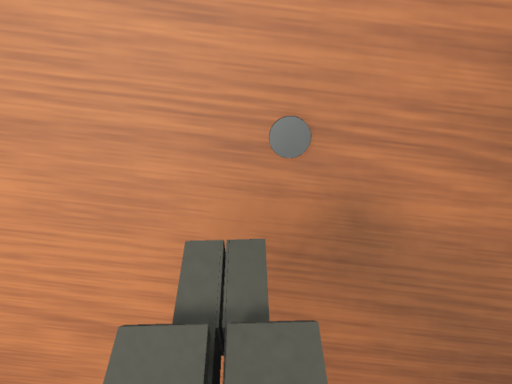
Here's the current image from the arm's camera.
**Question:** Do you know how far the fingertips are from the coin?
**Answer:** 10.9cm

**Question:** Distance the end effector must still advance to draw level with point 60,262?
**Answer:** 7.9cm

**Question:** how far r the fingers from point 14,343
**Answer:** 24.0cm

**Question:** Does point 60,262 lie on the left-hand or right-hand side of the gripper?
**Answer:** left

